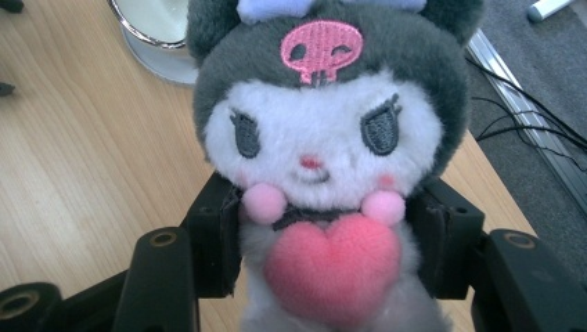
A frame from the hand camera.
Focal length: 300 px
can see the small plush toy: Yes.
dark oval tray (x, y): Not in this picture.
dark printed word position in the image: No dark printed word in view.
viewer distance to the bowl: 31.9 cm.
